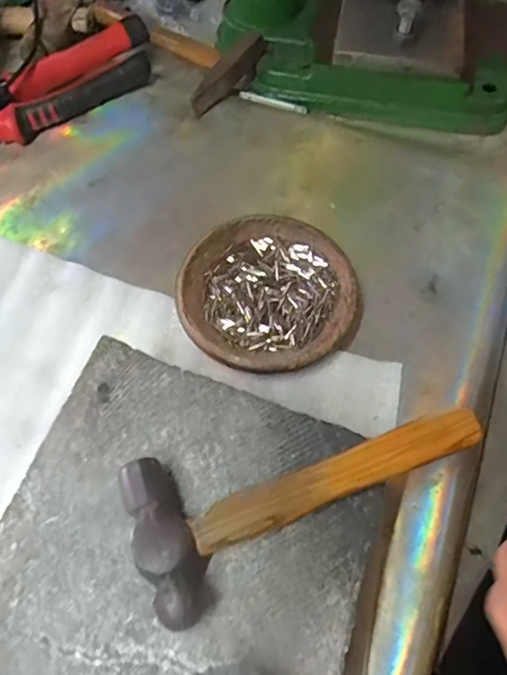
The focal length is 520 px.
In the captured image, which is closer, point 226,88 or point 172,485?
point 172,485

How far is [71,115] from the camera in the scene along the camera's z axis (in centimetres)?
42.2

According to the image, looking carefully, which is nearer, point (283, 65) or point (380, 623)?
point (380, 623)

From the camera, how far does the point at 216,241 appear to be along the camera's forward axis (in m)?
0.350

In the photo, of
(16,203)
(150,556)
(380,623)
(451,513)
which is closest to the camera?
(150,556)

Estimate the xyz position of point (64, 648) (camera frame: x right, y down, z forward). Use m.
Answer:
(-0.072, 0.119, 0.200)

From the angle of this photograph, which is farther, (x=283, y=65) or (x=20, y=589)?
(x=283, y=65)

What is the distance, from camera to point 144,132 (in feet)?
1.391

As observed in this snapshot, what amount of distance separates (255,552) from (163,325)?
0.518 feet

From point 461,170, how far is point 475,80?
89 mm

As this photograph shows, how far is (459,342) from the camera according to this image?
0.324 meters

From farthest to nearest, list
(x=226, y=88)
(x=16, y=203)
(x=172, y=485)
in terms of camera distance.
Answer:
(x=226, y=88)
(x=16, y=203)
(x=172, y=485)

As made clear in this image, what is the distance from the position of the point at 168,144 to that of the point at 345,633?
357 millimetres

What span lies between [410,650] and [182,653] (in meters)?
0.119

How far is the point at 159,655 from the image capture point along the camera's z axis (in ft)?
0.655

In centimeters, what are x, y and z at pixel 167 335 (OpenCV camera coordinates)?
(-5.3, -0.2, 32.5)

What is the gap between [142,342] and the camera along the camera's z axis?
324 mm

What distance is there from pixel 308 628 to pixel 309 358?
0.142 meters

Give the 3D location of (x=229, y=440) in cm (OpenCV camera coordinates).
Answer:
(-1.1, 4.7, 23.9)

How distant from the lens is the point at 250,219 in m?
0.357

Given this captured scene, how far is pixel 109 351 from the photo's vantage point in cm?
26.0

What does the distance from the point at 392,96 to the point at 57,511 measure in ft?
1.314

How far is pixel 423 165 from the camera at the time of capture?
1.302 feet
